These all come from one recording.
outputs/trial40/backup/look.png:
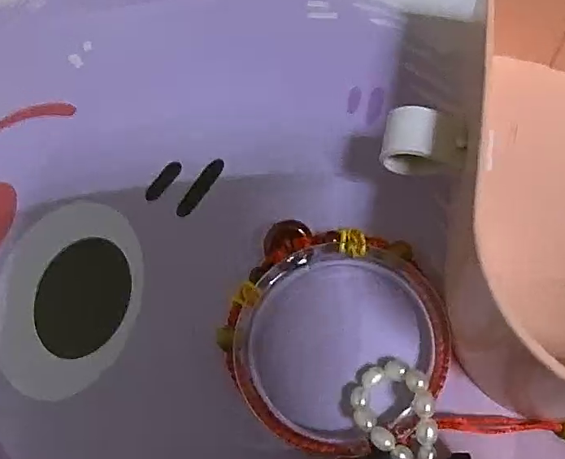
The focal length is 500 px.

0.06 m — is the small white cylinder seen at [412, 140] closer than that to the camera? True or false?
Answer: False.
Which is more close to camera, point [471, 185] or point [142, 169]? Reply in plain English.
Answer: point [471, 185]
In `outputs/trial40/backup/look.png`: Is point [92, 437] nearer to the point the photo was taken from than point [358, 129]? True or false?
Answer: True.
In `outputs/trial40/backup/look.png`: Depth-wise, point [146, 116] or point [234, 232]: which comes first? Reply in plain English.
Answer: Point [234, 232] sits closer.
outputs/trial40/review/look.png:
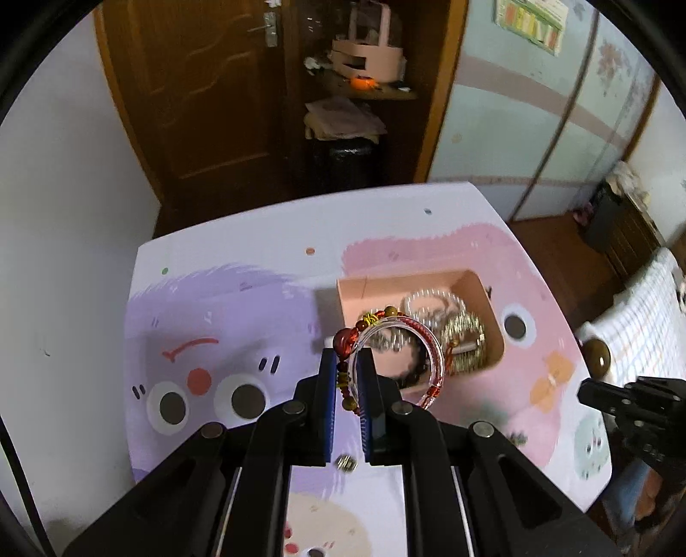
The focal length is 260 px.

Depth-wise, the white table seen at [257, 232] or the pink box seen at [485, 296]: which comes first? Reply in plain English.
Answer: The closer one is the pink box.
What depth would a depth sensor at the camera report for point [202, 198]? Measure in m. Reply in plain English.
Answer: 1.388 m or so.
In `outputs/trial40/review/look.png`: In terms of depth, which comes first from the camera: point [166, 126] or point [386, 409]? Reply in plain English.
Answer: That's point [386, 409].
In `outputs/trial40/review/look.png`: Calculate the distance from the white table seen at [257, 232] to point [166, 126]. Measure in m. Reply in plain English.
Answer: They're about 1.184 m apart.
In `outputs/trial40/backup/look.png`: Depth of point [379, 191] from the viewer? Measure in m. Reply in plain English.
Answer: Somewhere near 0.151 m.
